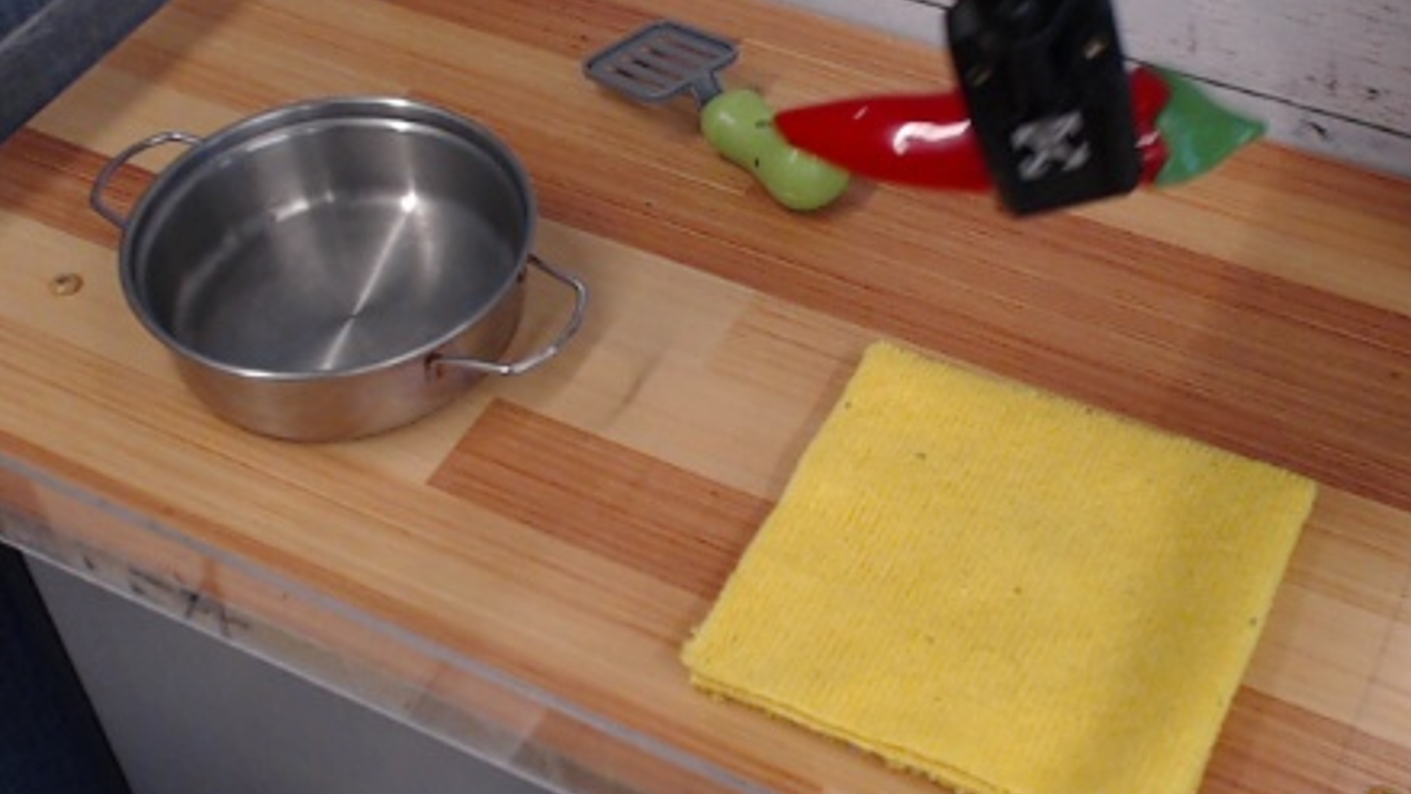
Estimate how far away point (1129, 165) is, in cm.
35.1
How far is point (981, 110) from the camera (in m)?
0.34
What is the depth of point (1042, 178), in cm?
36.1
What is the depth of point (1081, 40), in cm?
32.7
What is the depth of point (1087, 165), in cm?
35.9
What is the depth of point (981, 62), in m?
0.33
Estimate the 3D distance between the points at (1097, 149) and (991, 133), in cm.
2.6
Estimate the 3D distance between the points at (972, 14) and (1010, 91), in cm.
1.5
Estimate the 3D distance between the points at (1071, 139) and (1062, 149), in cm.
0.2
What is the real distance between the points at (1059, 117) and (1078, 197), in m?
0.05
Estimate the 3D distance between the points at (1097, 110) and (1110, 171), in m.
0.01
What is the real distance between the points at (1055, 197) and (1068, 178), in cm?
0.5
